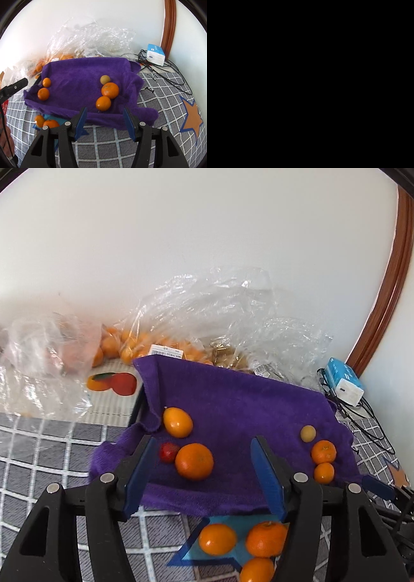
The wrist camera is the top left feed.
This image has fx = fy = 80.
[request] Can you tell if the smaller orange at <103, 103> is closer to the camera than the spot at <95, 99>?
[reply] yep
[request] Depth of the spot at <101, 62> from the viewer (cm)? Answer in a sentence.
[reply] Along the camera's viewing axis, the spot at <101, 62> is 27.2 centimeters out.
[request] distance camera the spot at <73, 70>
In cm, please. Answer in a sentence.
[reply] The camera is separated from the spot at <73, 70> by 28.2 centimeters.
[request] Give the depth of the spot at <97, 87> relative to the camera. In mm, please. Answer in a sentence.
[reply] The spot at <97, 87> appears at a camera distance of 219 millimeters.
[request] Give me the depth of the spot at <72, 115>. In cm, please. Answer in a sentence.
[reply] The depth of the spot at <72, 115> is 14.2 centimeters.
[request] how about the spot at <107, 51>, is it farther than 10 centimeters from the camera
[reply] yep
